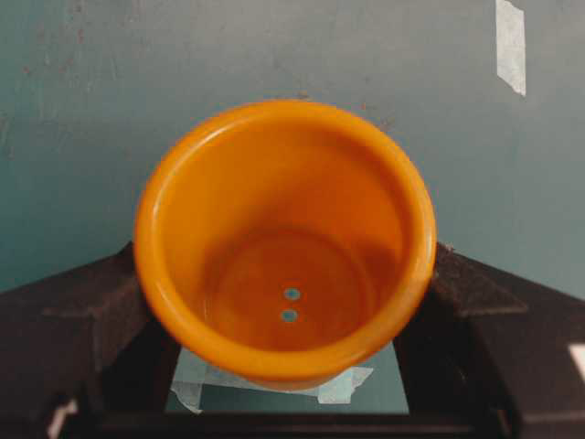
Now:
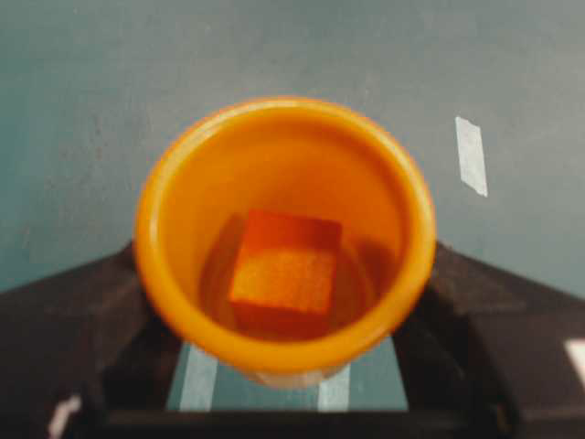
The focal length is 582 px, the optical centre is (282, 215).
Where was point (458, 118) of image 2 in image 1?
[499, 0]
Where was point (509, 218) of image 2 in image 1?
[547, 121]
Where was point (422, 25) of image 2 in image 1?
out of view
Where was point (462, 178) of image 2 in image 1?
[499, 73]
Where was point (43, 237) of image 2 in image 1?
[24, 134]
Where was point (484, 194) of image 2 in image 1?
[522, 92]
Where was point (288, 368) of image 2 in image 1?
moved
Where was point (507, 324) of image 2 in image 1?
on the gripper
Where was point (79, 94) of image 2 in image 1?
out of view
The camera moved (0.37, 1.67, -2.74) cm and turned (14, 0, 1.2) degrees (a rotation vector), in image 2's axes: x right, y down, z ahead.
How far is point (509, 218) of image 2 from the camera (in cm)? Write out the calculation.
Same point in image 1: (547, 121)
Lens distortion: small
Corrected for the turn = (547, 121) rotated by (-14, 0, -1.2) degrees = (544, 259)
Parallax in y = 259 − 218 = 41 px
Pixels from centre = 259 − 215 = 44 px
Depth = (focal length × move down − pixels from centre × move ahead) / parallax = (582 × 1.67 − 44 × (-2.74)) / 41 = (971.94 − (-120.56)) / 41 = 1092.5 / 41 = 26.6 cm
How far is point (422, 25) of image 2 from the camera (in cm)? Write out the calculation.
Same point in image 1: out of view, so can't triangulate
Depth by eye ≈ 31.7 cm
